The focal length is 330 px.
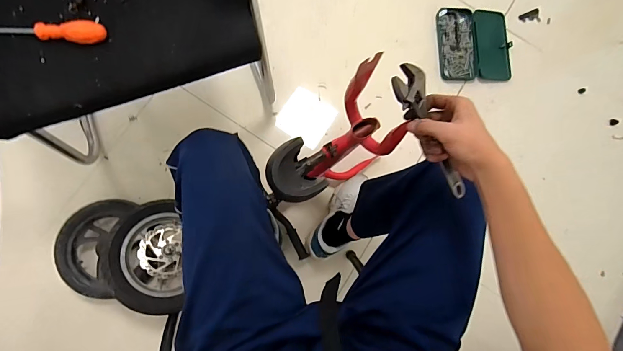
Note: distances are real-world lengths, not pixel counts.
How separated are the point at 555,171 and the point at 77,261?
4.927 ft

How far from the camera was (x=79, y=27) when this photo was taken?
1.741 ft

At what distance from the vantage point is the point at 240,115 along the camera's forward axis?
1.003 m

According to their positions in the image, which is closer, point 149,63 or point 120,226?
point 149,63

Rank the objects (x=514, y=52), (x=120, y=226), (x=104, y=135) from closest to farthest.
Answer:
1. (x=120, y=226)
2. (x=104, y=135)
3. (x=514, y=52)

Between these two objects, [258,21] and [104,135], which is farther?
[104,135]

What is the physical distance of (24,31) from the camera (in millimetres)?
535

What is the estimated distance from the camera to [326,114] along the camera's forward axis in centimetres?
104.0

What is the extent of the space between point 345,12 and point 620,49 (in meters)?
0.917

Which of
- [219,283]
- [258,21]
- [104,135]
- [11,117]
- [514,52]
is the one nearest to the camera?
[219,283]

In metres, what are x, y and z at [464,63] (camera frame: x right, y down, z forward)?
(0.499, -0.367, 1.096)

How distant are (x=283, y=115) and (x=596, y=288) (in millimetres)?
1167

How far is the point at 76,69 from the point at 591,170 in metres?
1.460

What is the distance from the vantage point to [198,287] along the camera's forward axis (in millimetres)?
447

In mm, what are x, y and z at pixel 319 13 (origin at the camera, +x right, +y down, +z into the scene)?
(25, -524, 1079)

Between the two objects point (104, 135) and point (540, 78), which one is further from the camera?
point (540, 78)

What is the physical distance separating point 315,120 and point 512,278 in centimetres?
75.7

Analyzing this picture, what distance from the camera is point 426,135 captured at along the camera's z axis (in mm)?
420

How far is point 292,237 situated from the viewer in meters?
0.938

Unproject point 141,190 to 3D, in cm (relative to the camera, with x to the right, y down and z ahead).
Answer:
(-50.8, 4.6, 97.5)

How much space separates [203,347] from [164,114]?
74.8 centimetres

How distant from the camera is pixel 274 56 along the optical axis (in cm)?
105.2

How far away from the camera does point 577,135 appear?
1130mm
